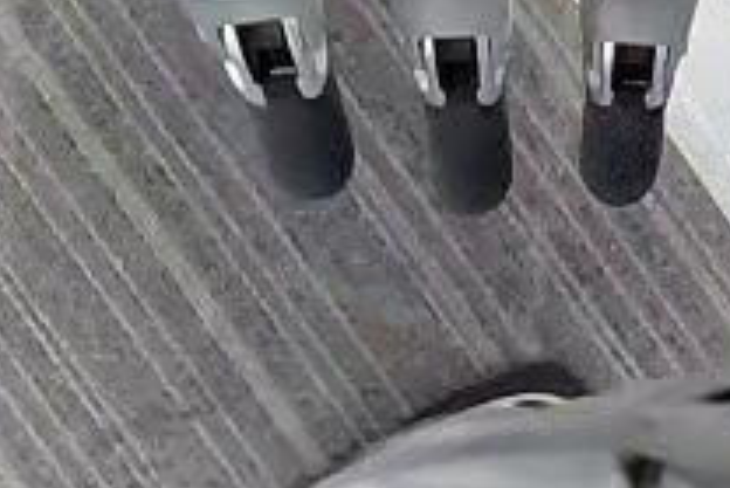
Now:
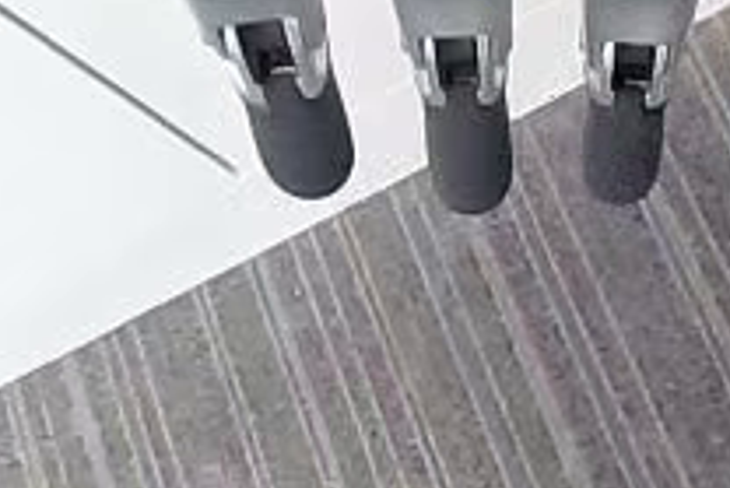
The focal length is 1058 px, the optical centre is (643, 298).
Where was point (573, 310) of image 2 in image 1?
[177, 149]
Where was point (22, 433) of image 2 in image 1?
out of view
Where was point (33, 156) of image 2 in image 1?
out of view
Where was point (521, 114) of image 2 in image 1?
out of view
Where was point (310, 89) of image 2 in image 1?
on the gripper
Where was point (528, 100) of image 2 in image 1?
out of view
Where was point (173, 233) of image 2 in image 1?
out of view
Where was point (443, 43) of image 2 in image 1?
on the gripper
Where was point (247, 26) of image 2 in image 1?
on the gripper
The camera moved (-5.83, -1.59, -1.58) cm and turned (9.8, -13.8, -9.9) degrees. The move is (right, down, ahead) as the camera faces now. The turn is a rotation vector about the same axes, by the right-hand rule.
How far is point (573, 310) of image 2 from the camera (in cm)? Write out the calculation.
Same point in image 1: (177, 149)
Lens distortion: small
With the camera's turn undone = (177, 149) rotated by (-9.8, 13.8, 9.9) degrees = (475, 284)
Shift in x = 475 - 573 = -98 px
Pixels from centre = 475 - 643 = -168 px
Depth = (focal length * move right - pixels from centre * move ahead) / shift = (1058 * (-5.83) - (-168) * (-1.58)) / (-98) = (-6168.14 - 265.44) / (-98) = -6433.58 / (-98) = 65.6 cm
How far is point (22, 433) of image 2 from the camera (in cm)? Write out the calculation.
Same point in image 1: out of view, so can't triangulate
Depth by eye: about 71.6 cm
